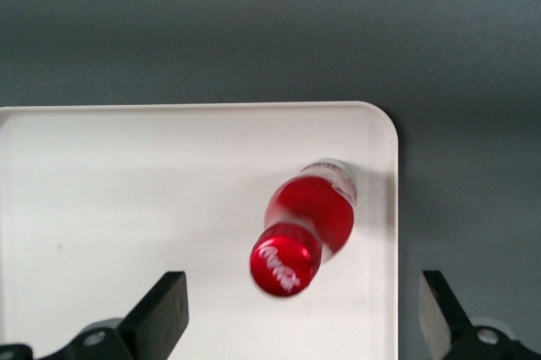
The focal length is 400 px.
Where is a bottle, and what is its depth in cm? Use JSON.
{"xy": [301, 240], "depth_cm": 15.9}
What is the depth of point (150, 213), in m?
0.35
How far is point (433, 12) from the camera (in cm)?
32.6
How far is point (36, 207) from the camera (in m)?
0.36
